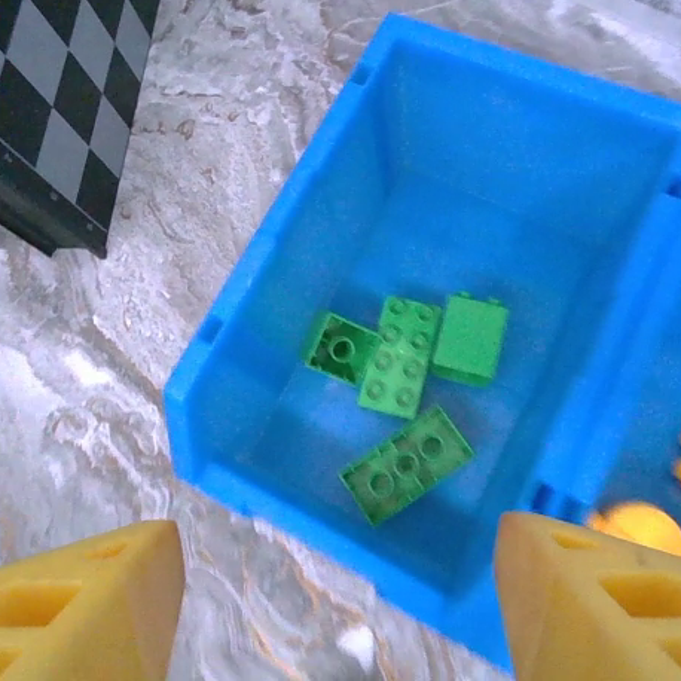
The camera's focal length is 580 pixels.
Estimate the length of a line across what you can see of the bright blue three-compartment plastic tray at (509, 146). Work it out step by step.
Physical span ≈ 24.8 cm
Opposite edges: (442, 632), (613, 83)
Span in the image = sqrt((613 - 442)^2 + (632 - 83)^2) = 575 px
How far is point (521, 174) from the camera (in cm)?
32.1
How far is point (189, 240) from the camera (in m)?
0.381
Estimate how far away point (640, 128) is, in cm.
24.8
